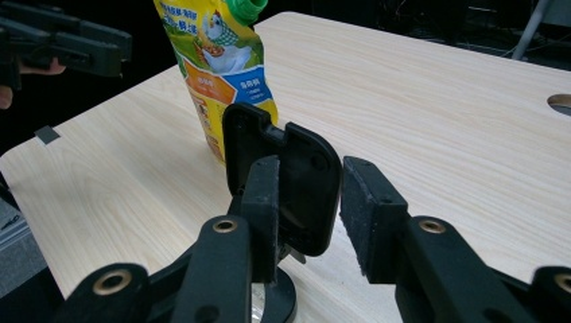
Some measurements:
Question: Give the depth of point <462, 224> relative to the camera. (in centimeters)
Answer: 26.0 cm from the camera.

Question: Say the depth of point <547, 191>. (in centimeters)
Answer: The camera is 27.3 cm from point <547, 191>.

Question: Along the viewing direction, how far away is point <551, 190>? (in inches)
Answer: I'd estimate 10.8 in.

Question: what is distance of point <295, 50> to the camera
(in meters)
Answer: Approximately 0.526 m.

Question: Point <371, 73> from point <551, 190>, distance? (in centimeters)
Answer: About 26.7 cm apart.

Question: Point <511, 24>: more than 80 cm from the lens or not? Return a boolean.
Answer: True

